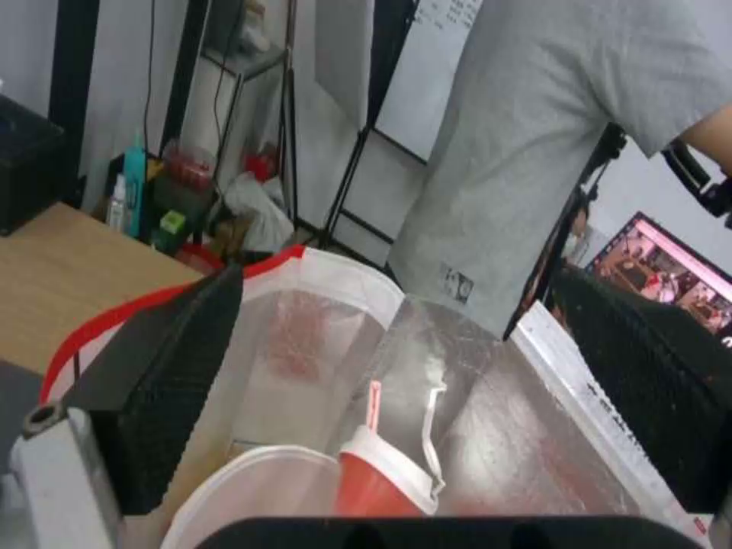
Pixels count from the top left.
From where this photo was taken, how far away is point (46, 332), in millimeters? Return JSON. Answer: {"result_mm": 456}
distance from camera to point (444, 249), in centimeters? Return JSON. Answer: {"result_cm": 82.2}
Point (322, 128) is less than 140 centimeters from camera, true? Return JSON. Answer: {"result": false}
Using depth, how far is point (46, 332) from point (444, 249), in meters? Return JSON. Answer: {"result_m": 0.682}
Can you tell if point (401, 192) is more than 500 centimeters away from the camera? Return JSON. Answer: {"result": false}
